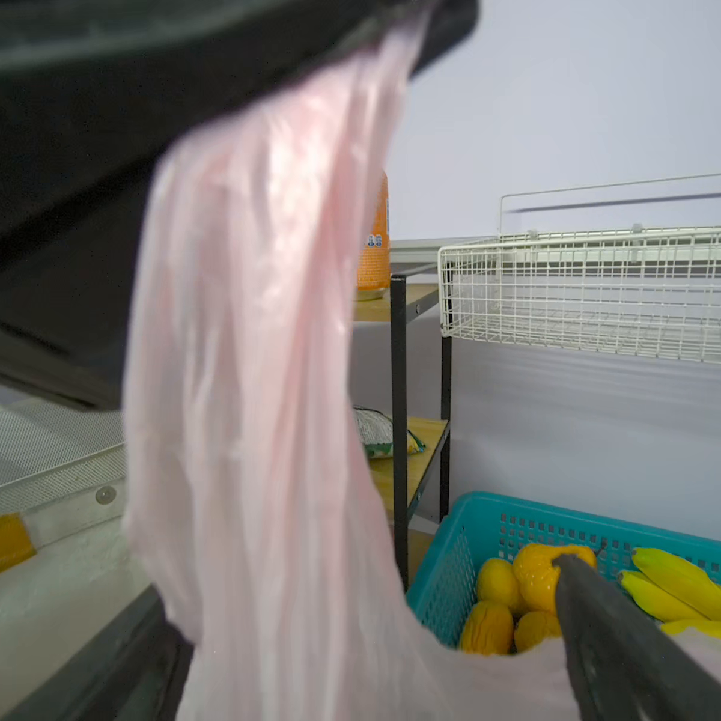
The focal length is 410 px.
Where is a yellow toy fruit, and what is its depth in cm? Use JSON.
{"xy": [487, 634], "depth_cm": 38.9}
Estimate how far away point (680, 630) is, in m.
0.349
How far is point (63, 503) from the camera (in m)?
0.316
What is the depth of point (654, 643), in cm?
6.6
